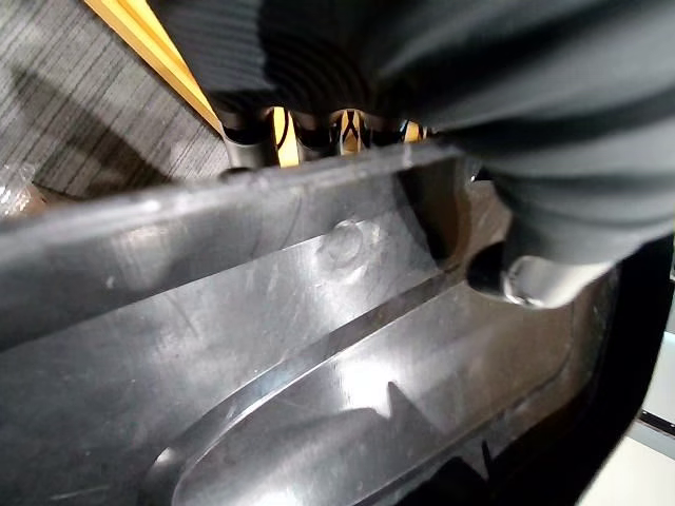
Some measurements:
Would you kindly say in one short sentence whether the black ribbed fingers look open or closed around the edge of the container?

The fingers appear closed around the container's rim.

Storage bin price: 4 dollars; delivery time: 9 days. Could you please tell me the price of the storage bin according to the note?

4 dollars

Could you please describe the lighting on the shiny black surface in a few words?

Bright, with glare and dark shadows.

From this vantage point, how far off is point x=209, y=429? Answer in centimetres.

~7.7 cm.

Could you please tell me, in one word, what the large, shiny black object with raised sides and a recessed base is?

Tray

At what distance from the camera does the spot near x=315, y=402 appear? Answer in centimetres.

~9.6 cm.

Point x=247, y=207 — depth? Answer in centimetres.

~6.0 cm.

